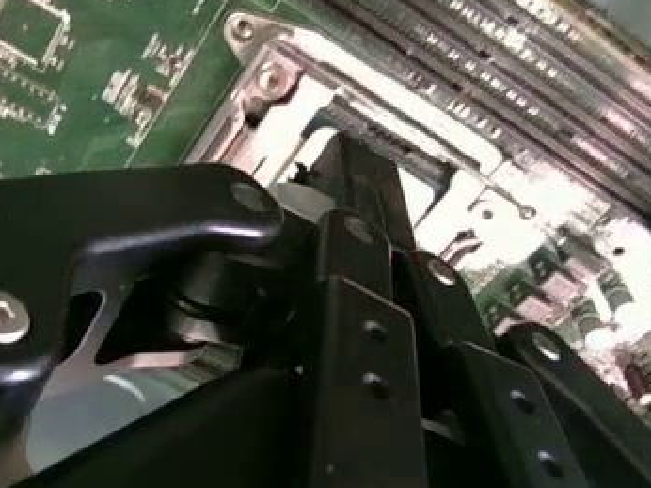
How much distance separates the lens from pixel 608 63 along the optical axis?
7.34 inches

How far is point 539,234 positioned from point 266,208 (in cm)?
12.6

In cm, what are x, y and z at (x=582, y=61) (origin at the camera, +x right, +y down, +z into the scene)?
(6.3, -4.5, 18.6)

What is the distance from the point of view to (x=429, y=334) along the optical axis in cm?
10.7

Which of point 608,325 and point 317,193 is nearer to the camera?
point 317,193

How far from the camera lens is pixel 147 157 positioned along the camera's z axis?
0.20 m

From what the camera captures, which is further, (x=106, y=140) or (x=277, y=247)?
(x=106, y=140)

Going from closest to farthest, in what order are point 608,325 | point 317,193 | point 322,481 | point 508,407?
point 322,481
point 508,407
point 317,193
point 608,325

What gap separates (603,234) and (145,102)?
0.439ft

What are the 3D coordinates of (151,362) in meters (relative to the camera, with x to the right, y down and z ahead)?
(-0.025, 0.017, 0.105)

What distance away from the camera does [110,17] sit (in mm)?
181

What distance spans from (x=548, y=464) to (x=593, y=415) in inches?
0.97

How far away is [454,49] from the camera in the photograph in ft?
0.60

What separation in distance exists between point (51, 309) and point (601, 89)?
0.16 meters

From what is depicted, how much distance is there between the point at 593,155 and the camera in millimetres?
203

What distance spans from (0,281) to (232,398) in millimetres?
27

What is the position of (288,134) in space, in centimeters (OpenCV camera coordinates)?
(-0.9, -2.8, 19.1)

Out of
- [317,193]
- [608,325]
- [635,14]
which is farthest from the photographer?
[608,325]

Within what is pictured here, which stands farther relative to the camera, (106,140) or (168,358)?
(106,140)

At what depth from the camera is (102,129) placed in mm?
198

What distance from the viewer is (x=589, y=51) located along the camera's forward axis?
7.27 inches

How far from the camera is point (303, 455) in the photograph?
0.07 meters

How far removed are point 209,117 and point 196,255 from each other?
9.8 centimetres
